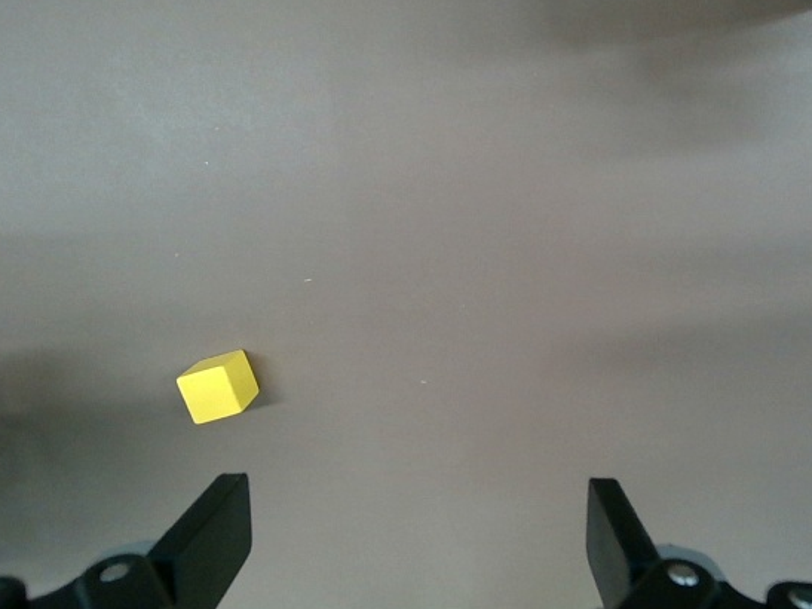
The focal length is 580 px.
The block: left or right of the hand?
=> left
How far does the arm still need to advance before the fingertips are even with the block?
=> 35.8 cm
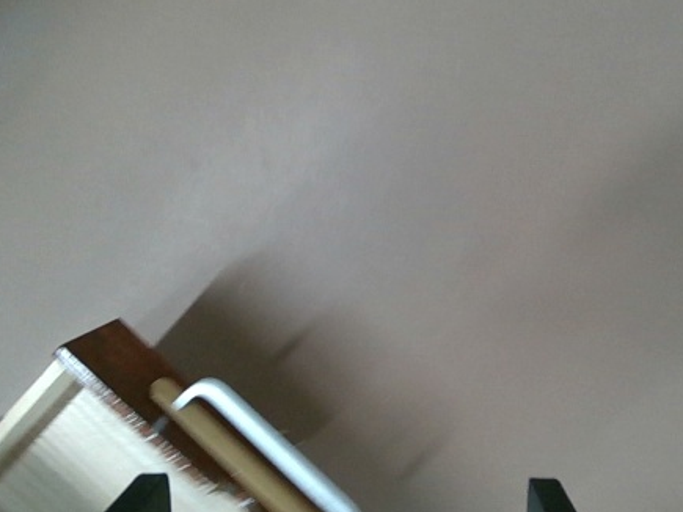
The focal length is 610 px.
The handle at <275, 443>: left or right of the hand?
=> left
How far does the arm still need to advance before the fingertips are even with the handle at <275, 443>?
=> 26.7 cm
